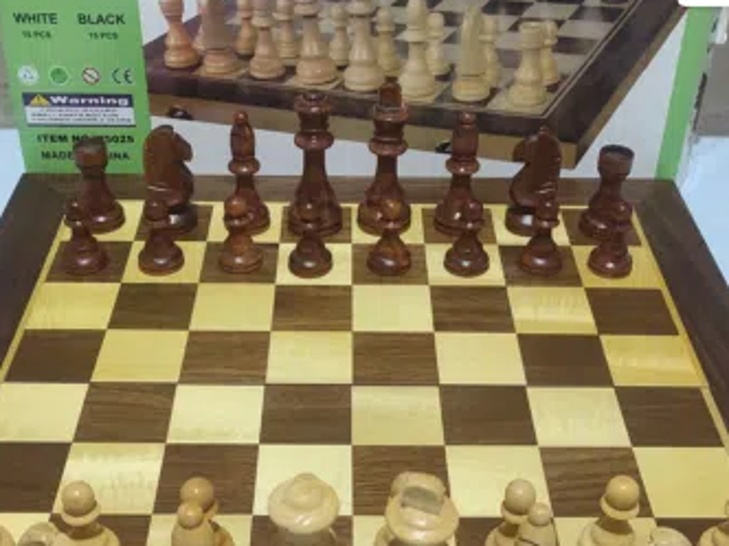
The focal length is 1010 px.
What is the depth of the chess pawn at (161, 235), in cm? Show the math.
Edges: (157, 194), (157, 275)
Real size ≈ 5.2 cm
Apparent size = 275 − 194 = 81 px
Depth = focal length × real size / apparent size = 1010 × 5.2 / 81 = 64.8 cm
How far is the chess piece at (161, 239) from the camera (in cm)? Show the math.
Edges: (157, 194), (157, 275)
Real size ≈ 5.2 cm
Apparent size = 275 − 194 = 81 px
Depth = focal length × real size / apparent size = 1010 × 5.2 / 81 = 64.8 cm
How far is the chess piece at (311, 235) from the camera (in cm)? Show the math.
Edges: (310, 201), (310, 279)
Real size ≈ 5.0 cm
Apparent size = 279 − 201 = 78 px
Depth = focal length × real size / apparent size = 1010 × 5.0 / 78 = 64.7 cm
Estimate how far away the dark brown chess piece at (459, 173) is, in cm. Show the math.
Edges: (474, 114), (449, 235)
Real size ≈ 8.4 cm
Apparent size = √((474 − 449)² + (235 − 114)²) = 124 px
Depth = focal length × real size / apparent size = 1010 × 8.4 / 124 = 68.4 cm
